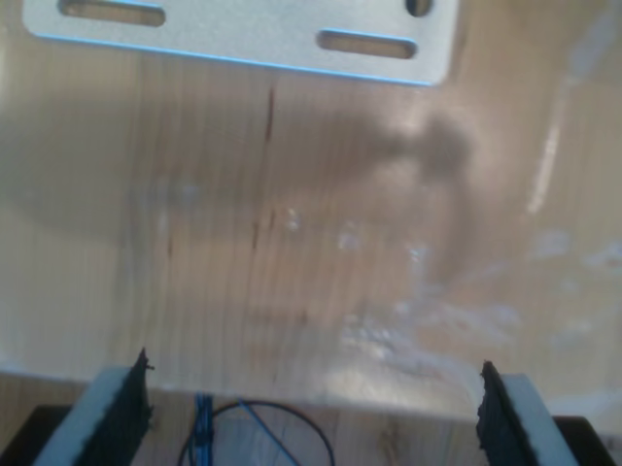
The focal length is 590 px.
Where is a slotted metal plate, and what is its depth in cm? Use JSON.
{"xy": [242, 34], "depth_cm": 18.2}
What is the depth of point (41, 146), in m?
0.19
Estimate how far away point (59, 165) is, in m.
0.19
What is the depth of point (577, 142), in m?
0.20
